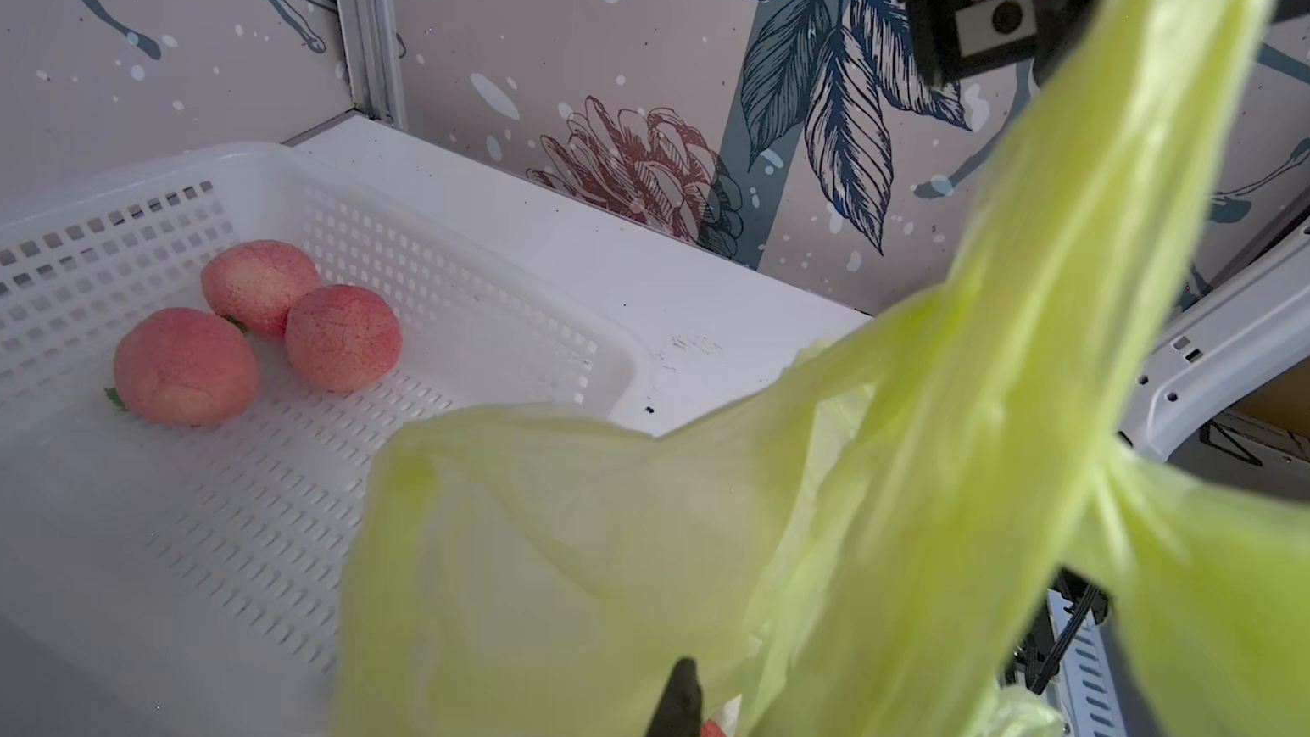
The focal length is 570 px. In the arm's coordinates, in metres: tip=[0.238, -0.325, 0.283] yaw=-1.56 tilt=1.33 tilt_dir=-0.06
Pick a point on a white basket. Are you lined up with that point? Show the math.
White basket: pixel (140, 553)
Going straight down, the gripper lands: below the image
Offset right in the image ≈ -0.271 m
Offset up in the image ≈ 0.131 m
Image right, in the arm's axes = (cos(yaw), sin(yaw)) = (cos(-1.56), sin(-1.56)) = (0.011, -1.000)
Image up, in the arm's axes = (-sin(yaw), cos(yaw)) = (1.000, 0.011)
Move = offset right * image right + offset up * image up = -0.271 * (0.011, -1.000) + 0.131 * (1.000, 0.011) = (0.128, 0.272) m
Goal = tip + move = (0.238, -0.325) + (0.128, 0.272) = (0.366, -0.053) m
Distance to move = sqrt(0.128^2 + 0.272^2) = 0.301 m
Lined up (within 0.02 m)? 0.301 >= 0.02, so no
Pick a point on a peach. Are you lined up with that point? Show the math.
Peach: pixel (185, 362)
Going straight down, the gripper lands: below the image
Offset right in the image ≈ -0.279 m
Offset up in the image ≈ 0.209 m
Image right, in the arm's axes = (cos(yaw), sin(yaw)) = (cos(-1.56), sin(-1.56)) = (0.011, -1.000)
Image up, in the arm's axes = (-sin(yaw), cos(yaw)) = (1.000, 0.011)
Move = offset right * image right + offset up * image up = -0.279 * (0.011, -1.000) + 0.209 * (1.000, 0.011) = (0.206, 0.281) m
Goal = tip + move = (0.238, -0.325) + (0.206, 0.281) = (0.444, -0.044) m
Distance to move = sqrt(0.206^2 + 0.281^2) = 0.348 m
Lined up (within 0.02 m)? 0.348 >= 0.02, so no
